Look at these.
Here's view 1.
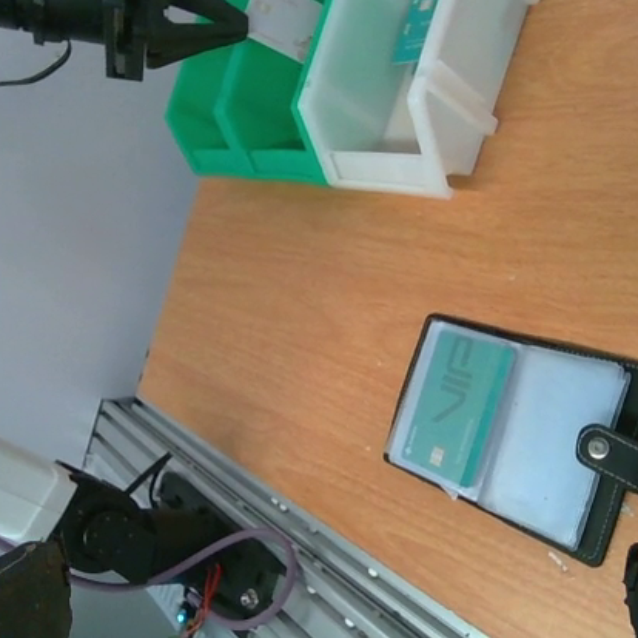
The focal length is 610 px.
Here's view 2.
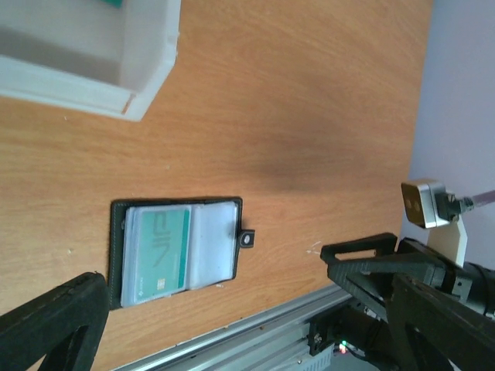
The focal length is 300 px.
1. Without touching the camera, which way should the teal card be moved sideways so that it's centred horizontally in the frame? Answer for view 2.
right
